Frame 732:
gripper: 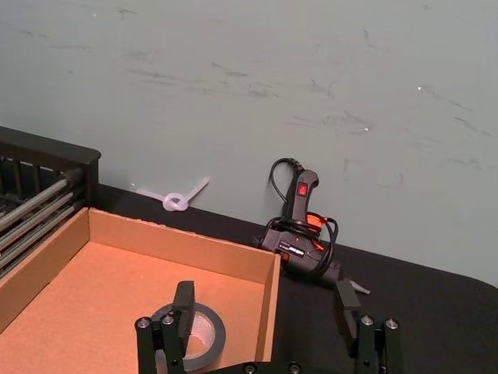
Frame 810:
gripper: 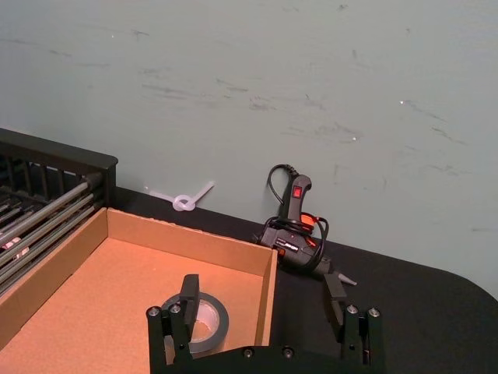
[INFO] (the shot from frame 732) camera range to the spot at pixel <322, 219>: 37 cm
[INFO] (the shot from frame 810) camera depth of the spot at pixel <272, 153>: 39 cm
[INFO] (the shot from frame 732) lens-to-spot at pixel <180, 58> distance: 37 cm
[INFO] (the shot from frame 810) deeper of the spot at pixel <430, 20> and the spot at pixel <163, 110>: the spot at pixel <163, 110>
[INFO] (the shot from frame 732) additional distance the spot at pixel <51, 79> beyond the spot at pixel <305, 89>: 6 cm
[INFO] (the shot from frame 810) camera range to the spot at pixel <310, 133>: 37 cm
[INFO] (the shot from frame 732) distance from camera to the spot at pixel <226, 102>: 38 cm
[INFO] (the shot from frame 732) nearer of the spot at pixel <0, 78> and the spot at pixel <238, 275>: the spot at pixel <238, 275>
